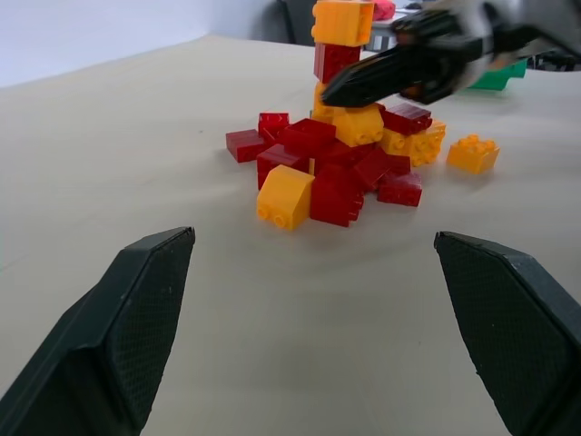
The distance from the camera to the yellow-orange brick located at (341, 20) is 276 millimeters.
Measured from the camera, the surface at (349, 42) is 282 millimeters away.
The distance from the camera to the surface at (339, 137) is 287 millimeters.
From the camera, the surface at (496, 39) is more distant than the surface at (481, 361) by 159 millimeters.
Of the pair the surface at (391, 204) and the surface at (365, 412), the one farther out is the surface at (391, 204).
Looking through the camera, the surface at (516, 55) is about 246 millimeters away.
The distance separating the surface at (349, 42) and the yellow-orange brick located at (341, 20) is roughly 17 millimeters.
